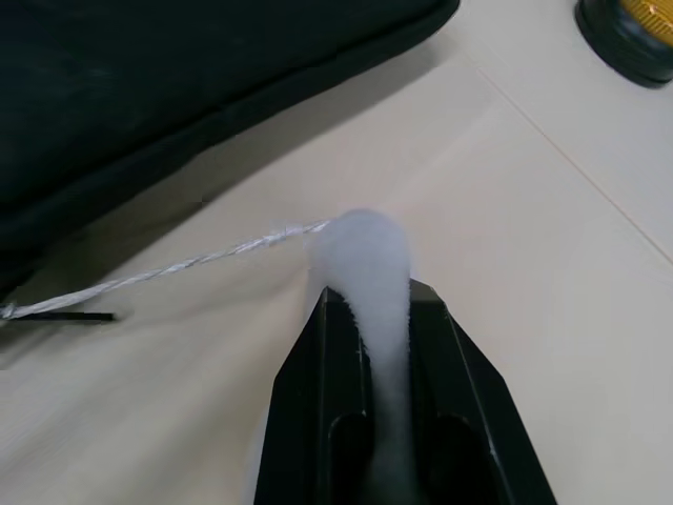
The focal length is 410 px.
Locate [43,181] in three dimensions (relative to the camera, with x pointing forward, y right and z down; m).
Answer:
(0.085, -0.062, -0.014)

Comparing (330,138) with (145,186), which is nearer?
(145,186)

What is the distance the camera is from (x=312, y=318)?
76 mm

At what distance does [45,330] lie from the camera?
0.10m

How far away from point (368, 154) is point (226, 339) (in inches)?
3.42

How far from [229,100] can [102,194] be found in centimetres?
4.1

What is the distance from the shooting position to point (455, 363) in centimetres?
6.5

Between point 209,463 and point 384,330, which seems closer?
point 384,330

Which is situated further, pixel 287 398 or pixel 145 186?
pixel 145 186

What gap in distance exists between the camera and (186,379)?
0.348 ft

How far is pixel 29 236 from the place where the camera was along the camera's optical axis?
8.7cm

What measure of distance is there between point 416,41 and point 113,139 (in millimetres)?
130

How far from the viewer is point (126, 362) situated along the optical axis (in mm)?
104

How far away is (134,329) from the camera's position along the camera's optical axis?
10.7 centimetres

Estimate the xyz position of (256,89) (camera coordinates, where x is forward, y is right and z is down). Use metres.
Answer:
(0.118, -0.023, -0.046)

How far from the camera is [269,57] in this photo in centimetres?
11.5

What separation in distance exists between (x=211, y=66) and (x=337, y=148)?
60 mm

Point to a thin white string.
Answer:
[189, 261]
